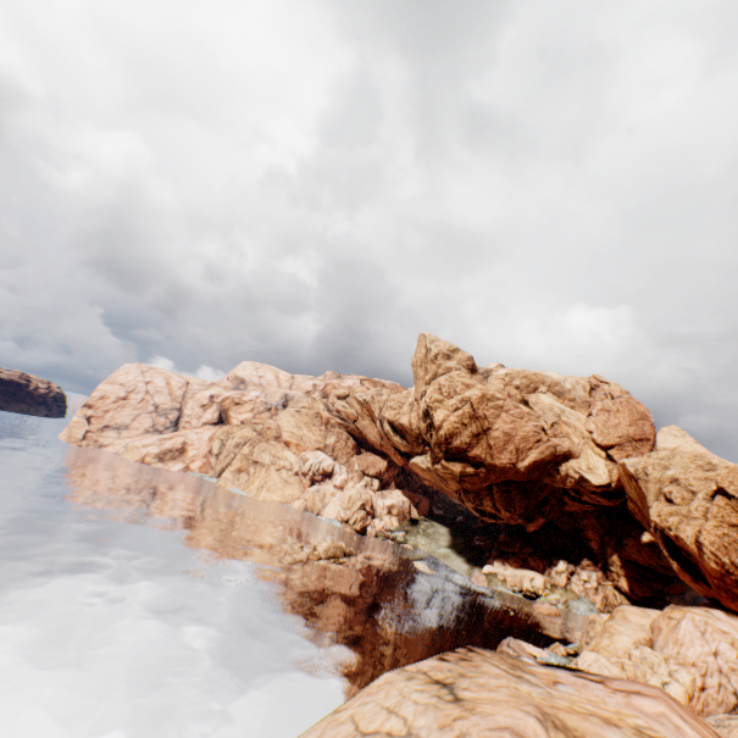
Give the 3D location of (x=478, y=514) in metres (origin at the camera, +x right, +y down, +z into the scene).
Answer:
(21.18, 28.09, 74.79)

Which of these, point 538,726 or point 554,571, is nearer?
point 538,726

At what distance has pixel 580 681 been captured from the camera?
8695 millimetres

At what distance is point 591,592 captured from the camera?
69331 mm

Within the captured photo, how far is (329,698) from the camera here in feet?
99.3

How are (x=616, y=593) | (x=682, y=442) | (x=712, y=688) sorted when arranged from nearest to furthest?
1. (x=712, y=688)
2. (x=616, y=593)
3. (x=682, y=442)

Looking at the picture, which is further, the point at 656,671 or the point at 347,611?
the point at 347,611

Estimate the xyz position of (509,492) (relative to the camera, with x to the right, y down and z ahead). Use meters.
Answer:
(25.23, 22.28, 69.75)

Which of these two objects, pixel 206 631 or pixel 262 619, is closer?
pixel 206 631

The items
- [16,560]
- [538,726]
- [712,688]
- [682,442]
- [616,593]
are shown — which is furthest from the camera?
[682,442]

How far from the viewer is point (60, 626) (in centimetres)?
3145

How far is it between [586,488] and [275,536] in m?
54.4

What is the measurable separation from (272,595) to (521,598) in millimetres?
44283

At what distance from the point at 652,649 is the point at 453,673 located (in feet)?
139

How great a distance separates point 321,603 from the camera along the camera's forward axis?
46.5 meters

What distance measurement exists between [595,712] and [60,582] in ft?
157

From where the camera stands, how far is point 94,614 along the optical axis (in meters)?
34.1

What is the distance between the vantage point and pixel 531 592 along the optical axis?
2677 inches

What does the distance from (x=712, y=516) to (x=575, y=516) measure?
142 ft

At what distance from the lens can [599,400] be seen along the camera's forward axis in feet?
245

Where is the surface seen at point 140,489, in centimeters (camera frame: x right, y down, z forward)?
(-4558, 2442, 7865)

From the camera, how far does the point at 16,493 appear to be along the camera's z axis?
196 ft

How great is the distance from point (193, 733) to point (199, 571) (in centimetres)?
2519
